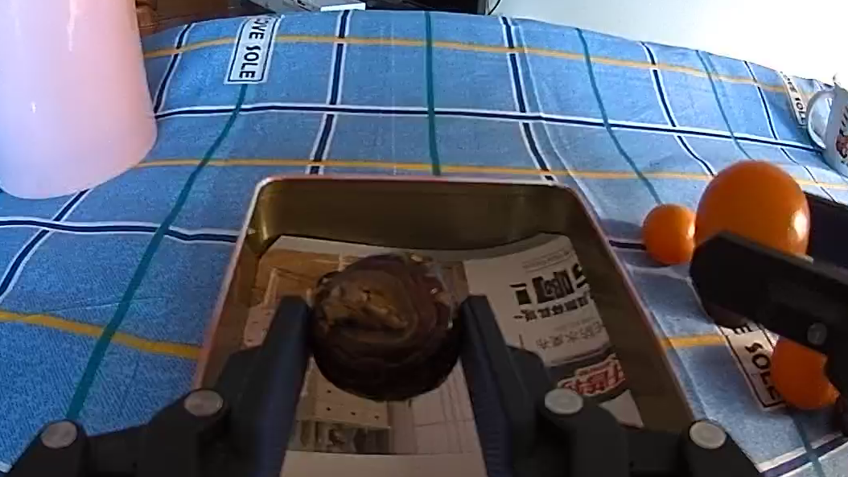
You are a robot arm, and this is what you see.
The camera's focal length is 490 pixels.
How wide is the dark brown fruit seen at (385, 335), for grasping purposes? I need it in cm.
3.4cm.

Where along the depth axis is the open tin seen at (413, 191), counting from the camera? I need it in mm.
231mm.

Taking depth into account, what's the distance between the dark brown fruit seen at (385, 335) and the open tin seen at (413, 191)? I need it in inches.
5.2in.

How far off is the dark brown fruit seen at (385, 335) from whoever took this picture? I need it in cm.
10.4cm.

